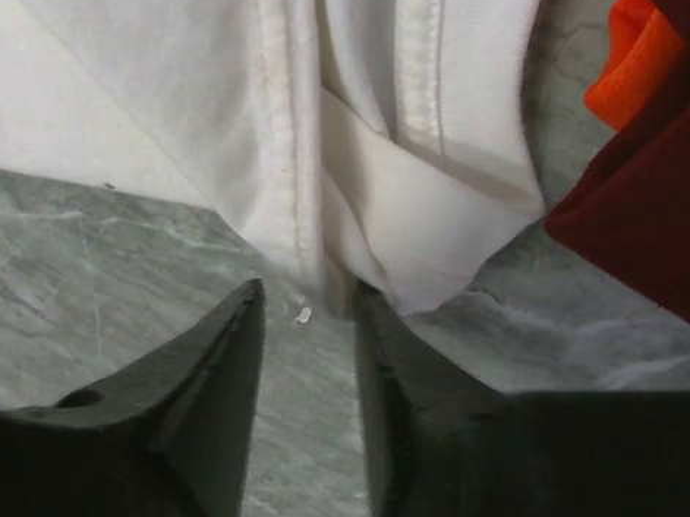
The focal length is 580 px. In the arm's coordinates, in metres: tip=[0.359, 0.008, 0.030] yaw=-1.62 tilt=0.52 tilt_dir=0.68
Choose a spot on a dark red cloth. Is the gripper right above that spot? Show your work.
Dark red cloth: at (676, 210)
Spot straight below the gripper: (307, 293)
Gap right in the picture ≈ 0.070 m
Gap up in the picture ≈ 0.049 m
Picture right, in the arm's axes = (cos(yaw), sin(yaw)) = (cos(-1.62), sin(-1.62)) = (-0.049, -0.999)
Picture up, in the arm's axes = (-sin(yaw), cos(yaw)) = (0.999, -0.049)
Move = gap right × picture right + gap up × picture up = 0.070 × (-0.049, -0.999) + 0.049 × (0.999, -0.049) = (0.046, -0.072) m
Target = tip + move = (0.359, 0.008) + (0.046, -0.072) = (0.405, -0.064) m
Length of the move = √(0.046² + (-0.072)²) = 0.085 m
Lined up (within 0.02 m)? 0.085 ≥ 0.02, so no
